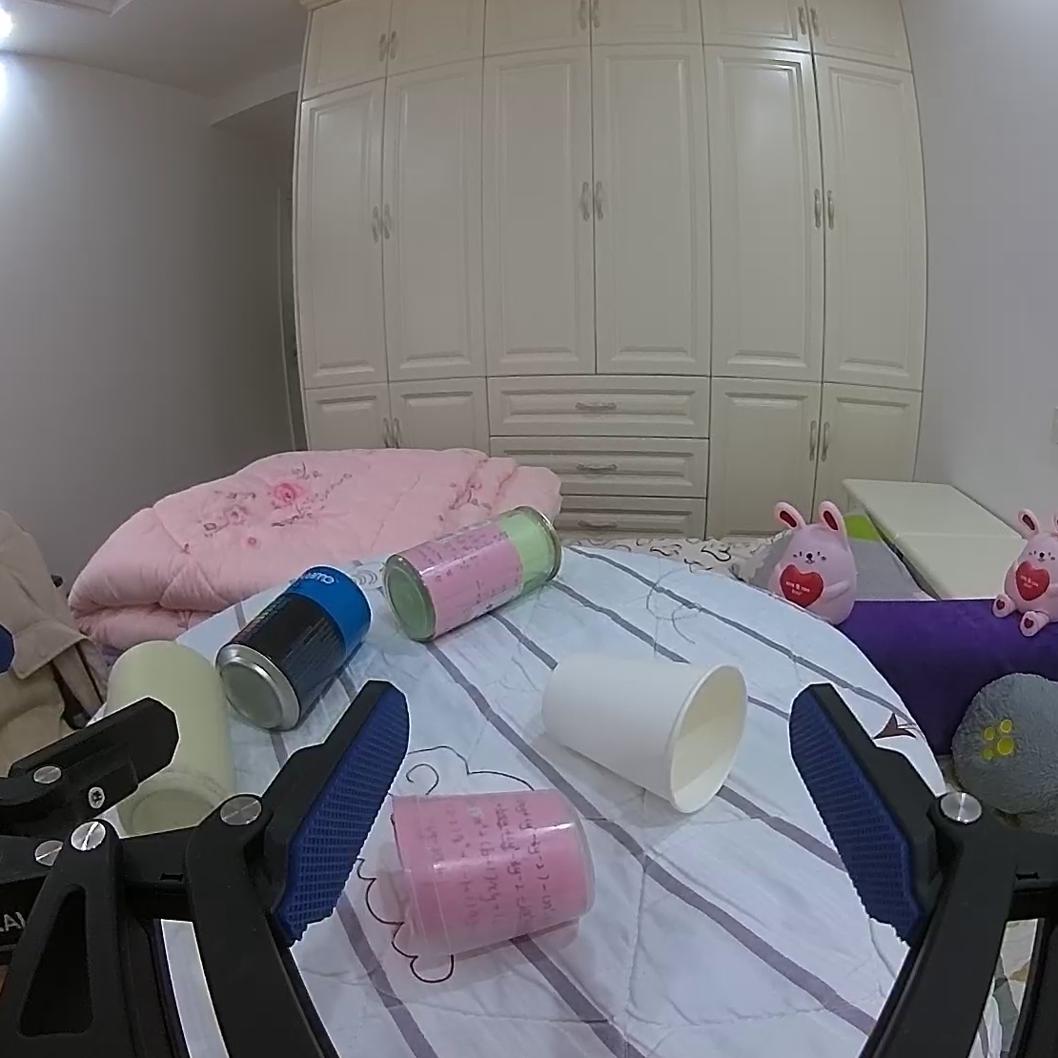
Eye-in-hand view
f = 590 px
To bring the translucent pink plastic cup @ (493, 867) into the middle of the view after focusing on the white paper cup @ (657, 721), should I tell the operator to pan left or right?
left
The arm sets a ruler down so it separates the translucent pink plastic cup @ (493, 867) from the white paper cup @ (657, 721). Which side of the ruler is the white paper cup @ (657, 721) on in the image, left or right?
right
